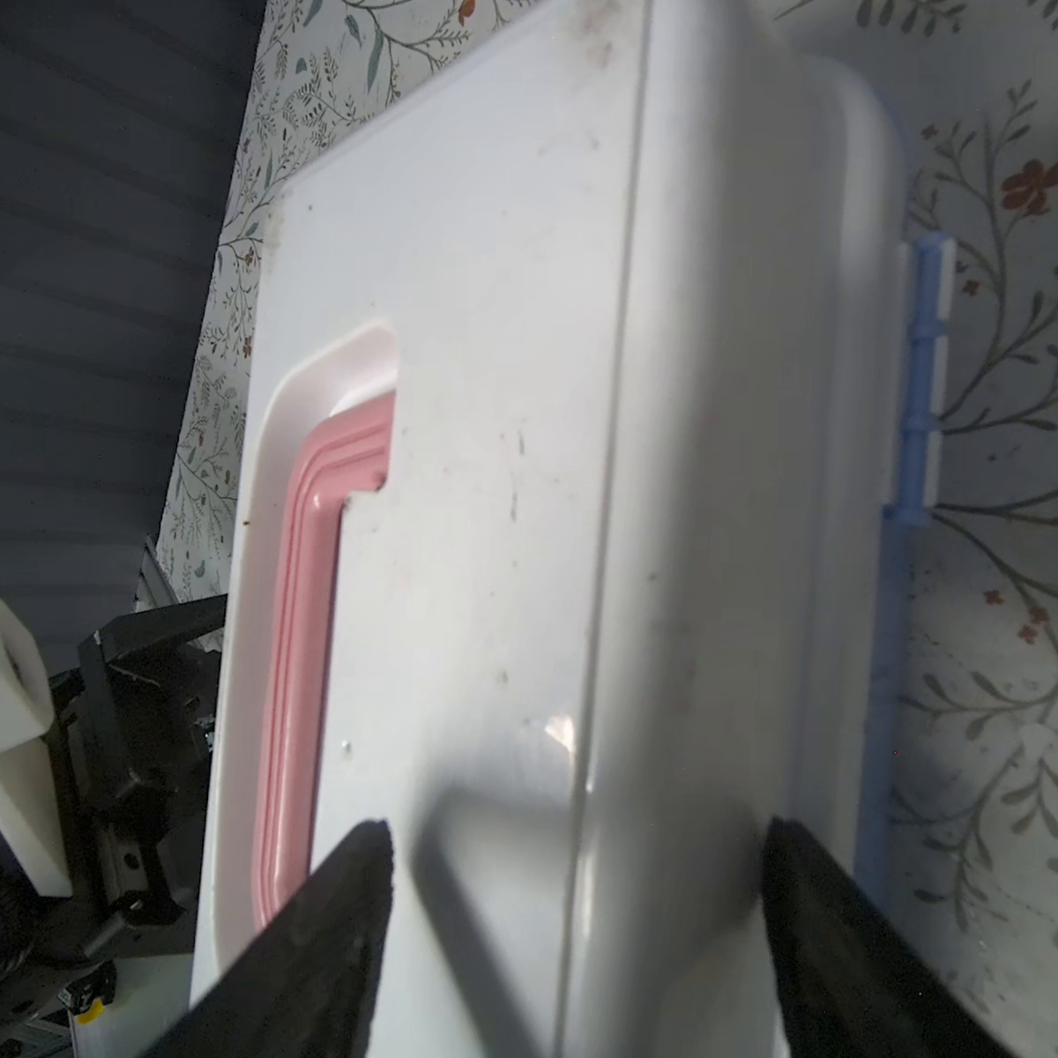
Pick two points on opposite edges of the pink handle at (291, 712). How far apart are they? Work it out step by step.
Actual size ≈ 11.7 cm
Edges: (253, 904), (352, 408)
Size in the image = sqrt((352 - 253)^2 + (904 - 408)^2) = 506 px
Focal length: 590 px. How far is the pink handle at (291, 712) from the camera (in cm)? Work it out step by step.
Distance from the camera = focal length * actual size / size in the image = 590 * 11.7 / 506 = 13.6 cm
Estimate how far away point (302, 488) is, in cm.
14.2
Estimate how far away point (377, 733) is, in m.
0.105
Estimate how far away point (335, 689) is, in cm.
11.7
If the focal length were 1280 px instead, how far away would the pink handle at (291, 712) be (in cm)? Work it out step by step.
Distance from the camera = focal length * actual size / size in the image = 1280 * 11.7 / 506 = 29.6 cm
